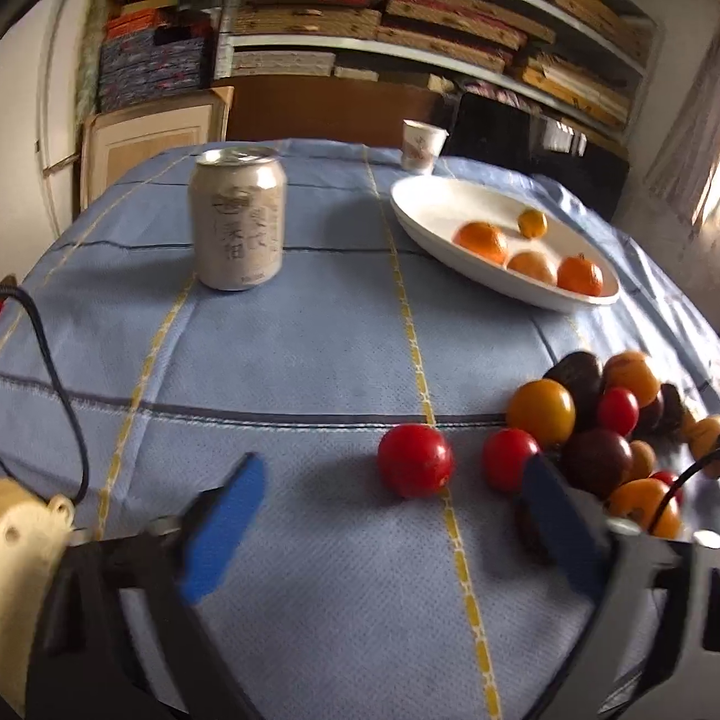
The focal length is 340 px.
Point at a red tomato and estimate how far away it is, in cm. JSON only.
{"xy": [415, 459], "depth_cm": 12.7}
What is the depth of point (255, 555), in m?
0.110
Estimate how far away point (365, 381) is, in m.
0.184
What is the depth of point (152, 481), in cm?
11.7
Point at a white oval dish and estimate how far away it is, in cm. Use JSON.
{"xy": [436, 210], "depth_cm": 35.5}
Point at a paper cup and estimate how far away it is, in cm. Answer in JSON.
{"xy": [422, 144], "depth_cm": 45.9}
